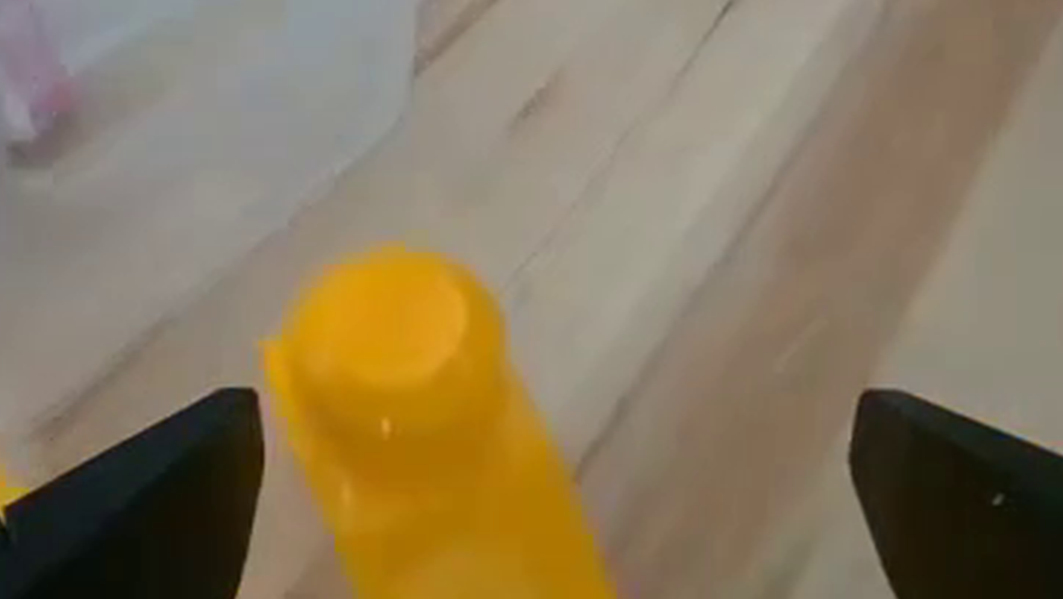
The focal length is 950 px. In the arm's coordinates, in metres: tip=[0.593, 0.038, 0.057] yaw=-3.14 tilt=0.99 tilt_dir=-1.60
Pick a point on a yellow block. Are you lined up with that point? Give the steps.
Yellow block: at (433, 465)
Where the gripper would land if lowered straight down: (555, 498)
Gap right in the picture ≈ -0.015 m
Gap up in the picture ≈ 0.000 m
Picture right, in the arm's axes = (cos(yaw), sin(yaw)) = (cos(-3.14), sin(-3.14)) = (-1.000, -0.002)
Picture up, in the arm's axes = (-sin(yaw), cos(yaw)) = (0.002, -1.000)
Move = gap right × picture right + gap up × picture up = -0.015 × (-1.000, -0.002) + 0.000 × (0.002, -1.000) = (0.015, 0.000) m
New position = tip + move = (0.593, 0.038) + (0.015, 0.000) = (0.608, 0.038) m
Length of the move = √(0.015² + 0.000²) = 0.015 m
Lined up (within 0.02 m)? 0.015 < 0.02, so yes
